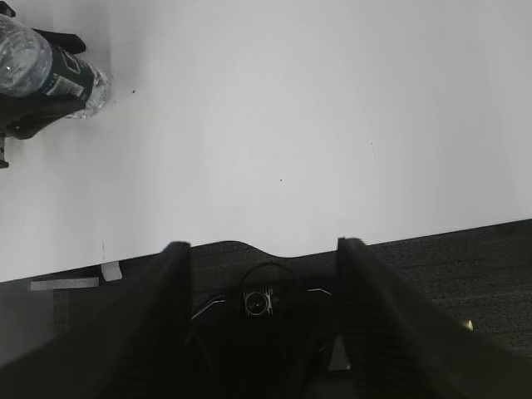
If the hand keeps moving straight where it points, how far until the fingertips are level with the bottle? -> ~0.228 m
How much should the hand move in the plane normal to the approach direction to point right at the bottle? -> left 0.170 m and up 0.024 m
